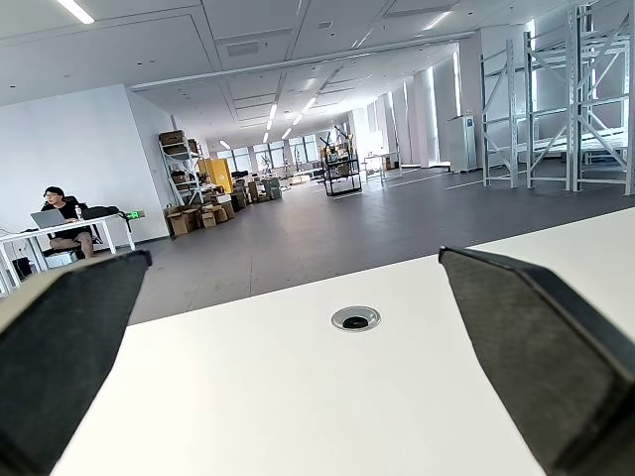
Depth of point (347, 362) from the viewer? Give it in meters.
0.320 meters

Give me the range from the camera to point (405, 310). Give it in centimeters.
40.4 centimeters

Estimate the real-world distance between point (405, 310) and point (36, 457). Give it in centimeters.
39.5 centimeters

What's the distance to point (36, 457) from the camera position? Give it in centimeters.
5.0 centimeters

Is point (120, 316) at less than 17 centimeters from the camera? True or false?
true

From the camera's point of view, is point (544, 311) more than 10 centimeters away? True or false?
false

